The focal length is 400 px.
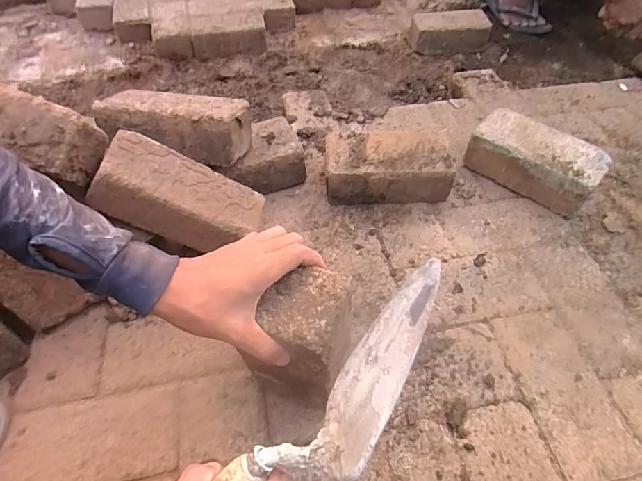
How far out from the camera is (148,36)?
122.4cm

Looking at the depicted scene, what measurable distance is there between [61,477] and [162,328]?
19.9 centimetres

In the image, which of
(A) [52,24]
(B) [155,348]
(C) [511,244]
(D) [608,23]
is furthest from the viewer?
(A) [52,24]

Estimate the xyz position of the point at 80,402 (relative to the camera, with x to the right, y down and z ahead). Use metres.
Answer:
(-0.307, 0.207, 0.509)

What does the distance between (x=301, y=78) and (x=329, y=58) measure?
154 millimetres

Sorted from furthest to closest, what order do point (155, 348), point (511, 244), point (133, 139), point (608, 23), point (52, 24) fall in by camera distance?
point (52, 24), point (608, 23), point (511, 244), point (155, 348), point (133, 139)

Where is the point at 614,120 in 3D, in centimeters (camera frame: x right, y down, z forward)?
(63.2, -25.8, 85.6)

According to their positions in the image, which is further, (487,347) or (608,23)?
(608,23)

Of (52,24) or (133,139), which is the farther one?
(52,24)

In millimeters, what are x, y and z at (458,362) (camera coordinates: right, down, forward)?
(182, 162, 528)

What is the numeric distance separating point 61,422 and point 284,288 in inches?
14.56

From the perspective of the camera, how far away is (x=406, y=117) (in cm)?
87.1

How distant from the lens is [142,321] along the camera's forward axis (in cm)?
57.6

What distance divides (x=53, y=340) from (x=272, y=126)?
478mm

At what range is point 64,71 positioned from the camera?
116.4 centimetres

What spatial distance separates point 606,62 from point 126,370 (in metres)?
1.433

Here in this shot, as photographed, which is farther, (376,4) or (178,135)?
(376,4)

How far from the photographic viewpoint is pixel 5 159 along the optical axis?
0.276 m

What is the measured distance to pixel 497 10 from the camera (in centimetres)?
132.3

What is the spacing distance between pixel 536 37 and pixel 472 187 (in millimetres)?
842

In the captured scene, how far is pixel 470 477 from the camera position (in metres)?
0.448

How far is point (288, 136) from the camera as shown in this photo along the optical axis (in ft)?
2.284

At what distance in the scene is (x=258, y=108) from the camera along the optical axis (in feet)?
3.420
